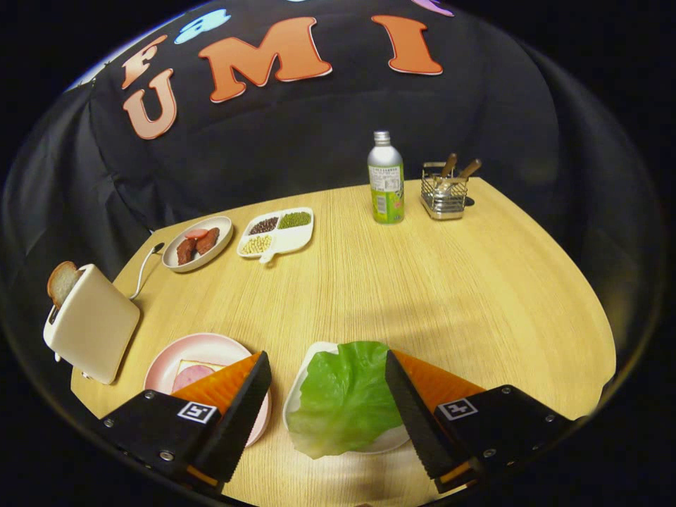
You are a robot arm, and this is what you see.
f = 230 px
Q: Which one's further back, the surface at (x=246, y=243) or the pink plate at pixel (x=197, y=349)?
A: The surface at (x=246, y=243).
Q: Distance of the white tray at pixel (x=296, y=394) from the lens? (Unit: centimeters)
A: 20.3 cm.
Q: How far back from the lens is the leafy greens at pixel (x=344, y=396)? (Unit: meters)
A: 0.180 m.
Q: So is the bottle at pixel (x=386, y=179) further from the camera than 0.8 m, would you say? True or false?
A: False.
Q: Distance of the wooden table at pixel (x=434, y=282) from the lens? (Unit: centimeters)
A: 30.9 cm.
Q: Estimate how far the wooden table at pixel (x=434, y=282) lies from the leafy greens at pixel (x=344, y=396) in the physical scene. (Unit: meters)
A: 0.214 m.
